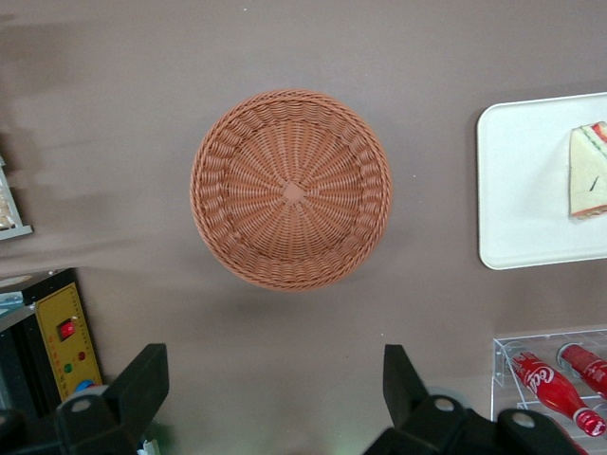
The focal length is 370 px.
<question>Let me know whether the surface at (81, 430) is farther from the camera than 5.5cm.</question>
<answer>Yes.</answer>
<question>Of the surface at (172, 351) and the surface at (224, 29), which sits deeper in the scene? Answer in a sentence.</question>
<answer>As for the surface at (172, 351) and the surface at (224, 29), the farther away is the surface at (172, 351).</answer>
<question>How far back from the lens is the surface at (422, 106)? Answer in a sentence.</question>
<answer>The range from the camera to the surface at (422, 106) is 56.7cm.</answer>
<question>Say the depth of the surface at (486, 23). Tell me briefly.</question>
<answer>The depth at the surface at (486, 23) is 54.6cm.</answer>
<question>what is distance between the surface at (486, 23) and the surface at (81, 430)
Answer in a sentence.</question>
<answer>From the surface at (486, 23) to the surface at (81, 430) it is 66.6cm.</answer>
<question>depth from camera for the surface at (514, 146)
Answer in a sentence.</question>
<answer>From where the picture was taken, the surface at (514, 146) is about 57.9cm away.</answer>
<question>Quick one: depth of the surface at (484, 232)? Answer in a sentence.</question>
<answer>The range from the camera to the surface at (484, 232) is 60.2cm.</answer>
